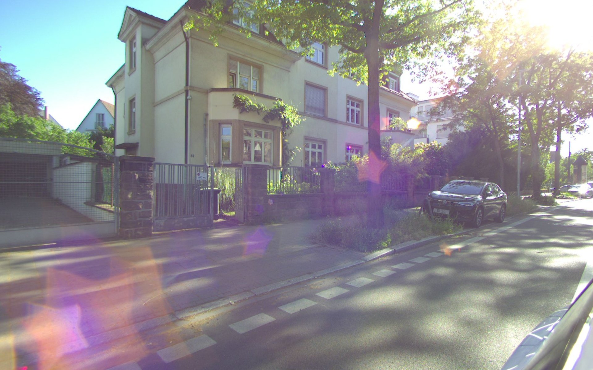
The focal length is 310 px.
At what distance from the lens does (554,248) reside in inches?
279

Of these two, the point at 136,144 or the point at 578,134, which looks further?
the point at 578,134

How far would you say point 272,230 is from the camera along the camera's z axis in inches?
323

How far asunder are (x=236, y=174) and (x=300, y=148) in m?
8.01

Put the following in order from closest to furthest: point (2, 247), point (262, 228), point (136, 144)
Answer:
point (2, 247) → point (262, 228) → point (136, 144)

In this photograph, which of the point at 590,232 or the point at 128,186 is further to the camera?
the point at 590,232

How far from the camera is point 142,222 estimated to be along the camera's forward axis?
710 centimetres

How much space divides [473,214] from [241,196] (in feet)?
25.6

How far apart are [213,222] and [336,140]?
12.2 meters

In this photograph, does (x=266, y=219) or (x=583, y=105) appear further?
(x=583, y=105)

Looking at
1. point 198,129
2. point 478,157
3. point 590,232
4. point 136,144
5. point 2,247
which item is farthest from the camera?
point 478,157

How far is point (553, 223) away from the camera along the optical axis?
11.5 meters

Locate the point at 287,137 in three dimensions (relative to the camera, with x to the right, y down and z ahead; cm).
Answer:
(-30, -235, 1690)

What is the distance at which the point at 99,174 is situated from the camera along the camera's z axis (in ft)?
31.7

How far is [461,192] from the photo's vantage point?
11.4 meters

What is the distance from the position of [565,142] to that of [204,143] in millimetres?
37268

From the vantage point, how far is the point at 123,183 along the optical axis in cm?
695

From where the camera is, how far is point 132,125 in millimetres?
17336

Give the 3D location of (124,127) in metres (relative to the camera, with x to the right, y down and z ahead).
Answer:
(-9.80, -3.02, 17.88)

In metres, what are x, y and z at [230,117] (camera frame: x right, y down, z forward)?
(-2.69, -2.69, 13.35)

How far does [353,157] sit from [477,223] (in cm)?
940

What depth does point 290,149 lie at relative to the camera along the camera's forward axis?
16.6 metres

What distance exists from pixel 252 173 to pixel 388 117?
60.1 ft
